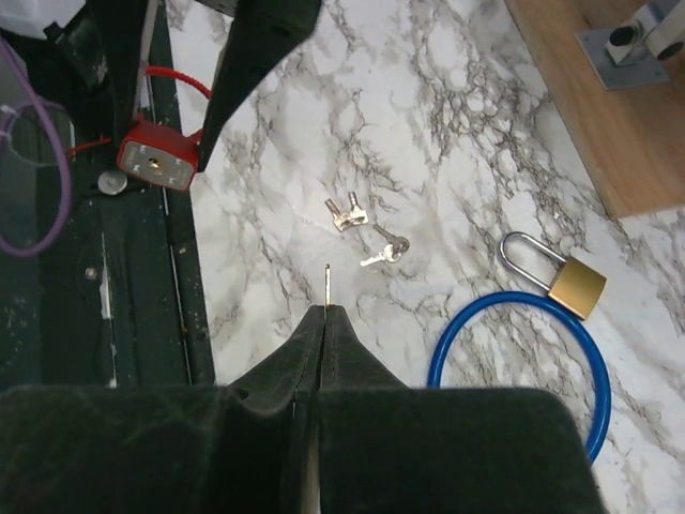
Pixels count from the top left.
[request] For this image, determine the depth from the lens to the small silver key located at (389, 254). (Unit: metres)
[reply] 0.447 metres
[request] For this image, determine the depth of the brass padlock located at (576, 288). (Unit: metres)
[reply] 0.435 metres
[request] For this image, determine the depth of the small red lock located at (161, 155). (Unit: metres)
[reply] 0.193 metres
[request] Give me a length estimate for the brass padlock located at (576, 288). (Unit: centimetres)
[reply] 11.4 centimetres
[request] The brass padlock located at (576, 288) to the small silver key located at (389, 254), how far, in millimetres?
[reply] 198 millimetres
